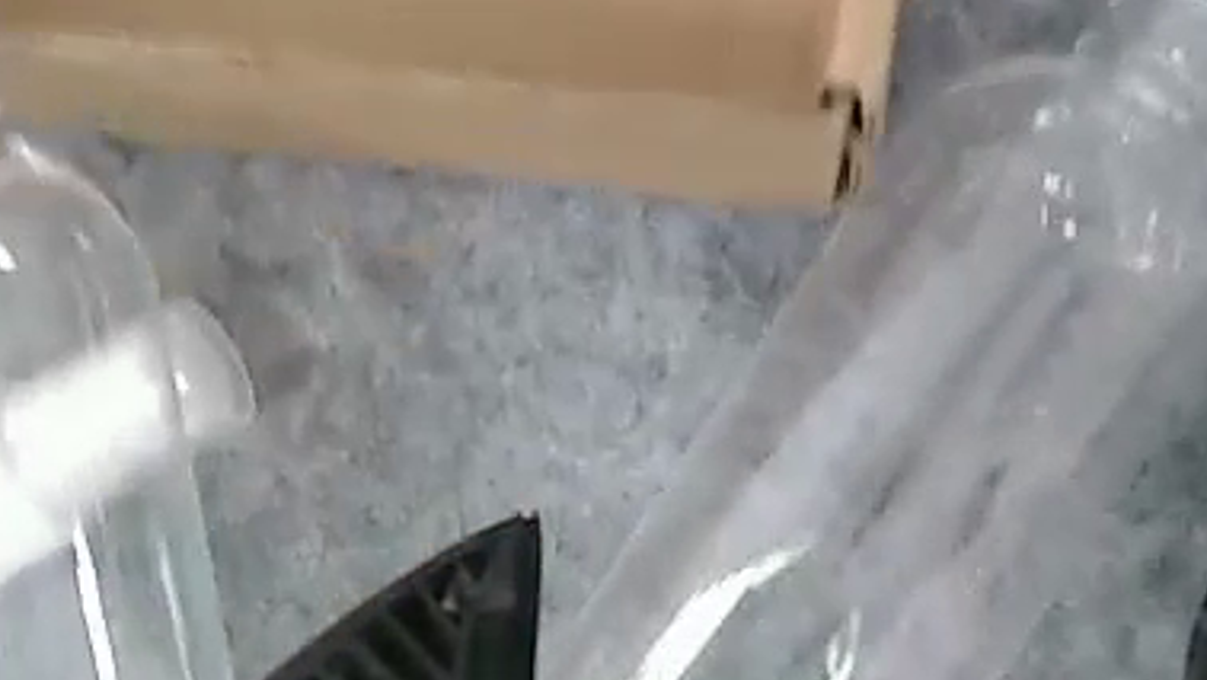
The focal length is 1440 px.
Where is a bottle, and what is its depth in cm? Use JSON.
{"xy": [809, 617], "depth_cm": 18.0}
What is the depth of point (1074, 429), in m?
0.18
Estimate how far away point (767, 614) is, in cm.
18.1
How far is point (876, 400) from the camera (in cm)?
18.1
